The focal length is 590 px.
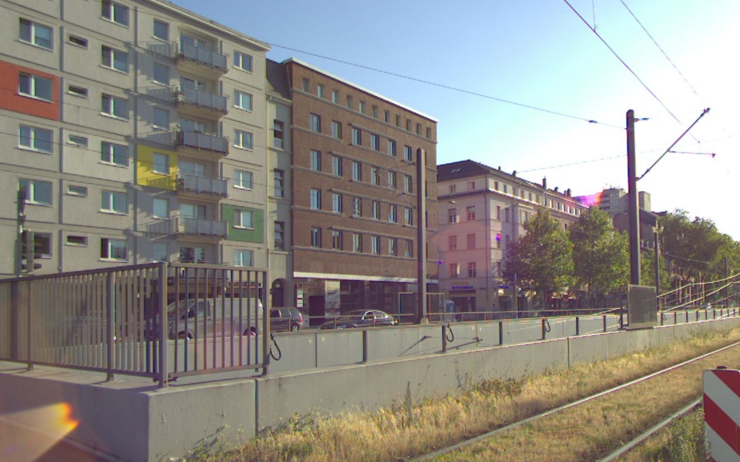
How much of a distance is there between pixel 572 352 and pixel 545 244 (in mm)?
55980

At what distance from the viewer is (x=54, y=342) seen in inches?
273

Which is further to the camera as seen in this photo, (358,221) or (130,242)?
(358,221)

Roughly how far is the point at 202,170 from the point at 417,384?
36344mm

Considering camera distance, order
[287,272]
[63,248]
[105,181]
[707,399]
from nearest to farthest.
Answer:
[707,399] < [63,248] < [105,181] < [287,272]

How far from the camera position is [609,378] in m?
11.2

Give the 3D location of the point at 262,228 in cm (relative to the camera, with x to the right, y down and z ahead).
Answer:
(-802, -12, 4501)

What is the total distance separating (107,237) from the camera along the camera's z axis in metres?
36.0

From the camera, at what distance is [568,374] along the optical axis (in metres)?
11.1

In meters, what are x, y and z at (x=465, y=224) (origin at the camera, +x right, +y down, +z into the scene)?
(11.97, -0.79, 74.78)

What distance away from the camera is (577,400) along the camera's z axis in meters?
8.60

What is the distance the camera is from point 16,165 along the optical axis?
107 ft

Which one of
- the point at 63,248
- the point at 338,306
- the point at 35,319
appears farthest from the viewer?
the point at 338,306

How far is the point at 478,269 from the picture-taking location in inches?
2876

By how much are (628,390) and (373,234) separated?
46602 mm

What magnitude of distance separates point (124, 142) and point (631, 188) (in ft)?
99.1

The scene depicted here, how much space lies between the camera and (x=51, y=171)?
3379 centimetres

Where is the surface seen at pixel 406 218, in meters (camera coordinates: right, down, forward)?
(3.74, -1.20, 60.02)

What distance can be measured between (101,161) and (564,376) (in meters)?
32.5

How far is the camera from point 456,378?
30.9ft

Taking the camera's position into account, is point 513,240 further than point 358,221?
Yes

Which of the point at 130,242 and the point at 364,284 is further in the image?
the point at 364,284

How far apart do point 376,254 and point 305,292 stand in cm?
983
